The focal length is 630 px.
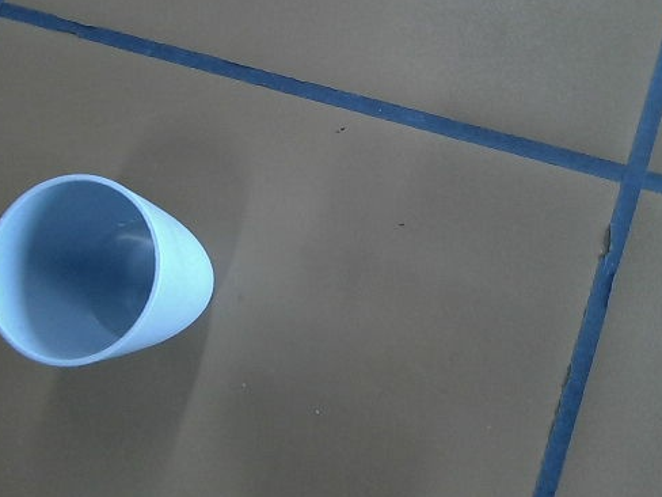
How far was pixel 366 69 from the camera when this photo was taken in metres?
0.357

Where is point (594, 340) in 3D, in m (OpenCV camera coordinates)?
(0.136, 0.047, 0.326)

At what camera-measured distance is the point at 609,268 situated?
0.328m

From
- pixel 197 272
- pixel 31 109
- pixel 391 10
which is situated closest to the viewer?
pixel 197 272

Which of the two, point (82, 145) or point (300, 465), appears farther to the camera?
point (82, 145)

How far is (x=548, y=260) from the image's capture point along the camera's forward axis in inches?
13.09

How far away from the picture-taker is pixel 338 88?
0.358 metres

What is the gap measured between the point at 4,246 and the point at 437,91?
23.3 centimetres

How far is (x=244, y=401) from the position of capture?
0.347 m

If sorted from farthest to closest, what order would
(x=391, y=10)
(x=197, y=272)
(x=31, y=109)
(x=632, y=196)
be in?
1. (x=31, y=109)
2. (x=391, y=10)
3. (x=632, y=196)
4. (x=197, y=272)

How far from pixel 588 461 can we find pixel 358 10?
0.899 feet

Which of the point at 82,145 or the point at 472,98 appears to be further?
the point at 82,145

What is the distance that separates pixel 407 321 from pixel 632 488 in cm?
13.7

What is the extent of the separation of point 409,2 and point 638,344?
0.736ft

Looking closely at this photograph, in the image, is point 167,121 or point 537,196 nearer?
point 537,196

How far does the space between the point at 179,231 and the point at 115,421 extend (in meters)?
0.132

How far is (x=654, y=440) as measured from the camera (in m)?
0.317

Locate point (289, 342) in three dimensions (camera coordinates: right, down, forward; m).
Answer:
(-0.023, 0.052, 0.347)

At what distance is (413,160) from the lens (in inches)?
13.69

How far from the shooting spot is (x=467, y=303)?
0.336m

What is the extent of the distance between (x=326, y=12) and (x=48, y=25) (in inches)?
6.93

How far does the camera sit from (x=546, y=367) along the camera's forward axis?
32.7 cm

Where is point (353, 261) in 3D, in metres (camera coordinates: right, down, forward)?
(0.012, 0.007, 0.346)
